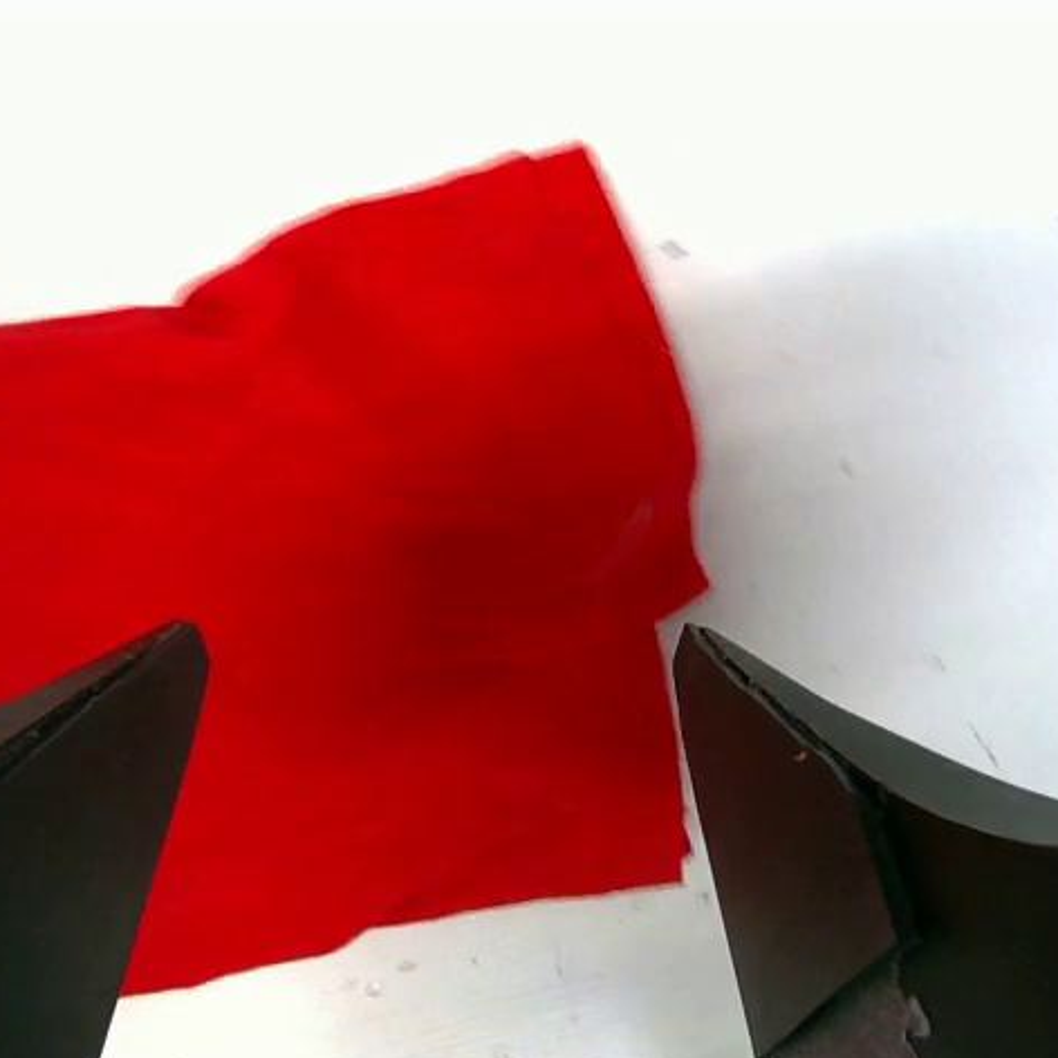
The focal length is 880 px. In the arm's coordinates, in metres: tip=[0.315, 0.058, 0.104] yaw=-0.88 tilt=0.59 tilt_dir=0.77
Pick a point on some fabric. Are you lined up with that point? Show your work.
Fabric: at (393, 456)
Going straight down, the gripper lands at: (470, 509)
Gap right in the image ≈ -0.021 m
Gap up in the image ≈ 0.014 m
Image right, in the arm's axes = (cos(yaw), sin(yaw)) = (cos(-0.88), sin(-0.88)) = (0.637, -0.771)
Image up, in the arm's axes = (-sin(yaw), cos(yaw)) = (0.771, 0.637)
Move = gap right × image right + gap up × image up = -0.021 × (0.637, -0.771) + 0.014 × (0.771, 0.637) = (-0.003, 0.025) m
Target = tip + move = (0.315, 0.058) + (-0.003, 0.025) = (0.312, 0.083) m
Length of the move = √((-0.003)² + 0.025²) = 0.025 m
Lined up (within 0.02 m)? 0.025 ≥ 0.02, so no
